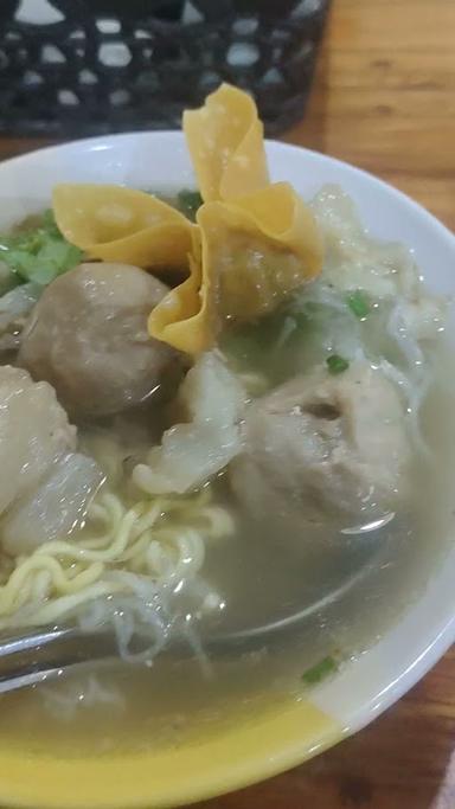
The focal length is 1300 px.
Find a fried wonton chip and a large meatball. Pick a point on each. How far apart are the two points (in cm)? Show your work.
Fried wonton chip: at (222, 238), depth ≈ 34.2 cm
Large meatball: at (325, 448), depth ≈ 32.4 cm
Difference across the image ≈ 6.0 cm
Depth difference = 34.2 - 32.4 = 1.8 cm
Straight-line distance = √(difference across the image² + depth difference²) = √(6.0² + 1.8²) = 6.3 cm
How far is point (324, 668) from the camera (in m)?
0.304
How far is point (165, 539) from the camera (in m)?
0.336
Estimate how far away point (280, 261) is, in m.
0.352
